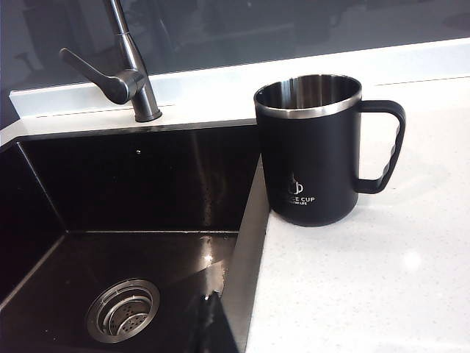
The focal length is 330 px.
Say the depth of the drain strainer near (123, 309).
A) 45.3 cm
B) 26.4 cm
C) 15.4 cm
A
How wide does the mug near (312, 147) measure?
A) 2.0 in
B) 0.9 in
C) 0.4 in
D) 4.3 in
D
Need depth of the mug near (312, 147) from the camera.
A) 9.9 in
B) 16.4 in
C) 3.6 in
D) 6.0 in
A
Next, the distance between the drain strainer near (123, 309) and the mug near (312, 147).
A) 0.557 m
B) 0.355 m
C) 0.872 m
B
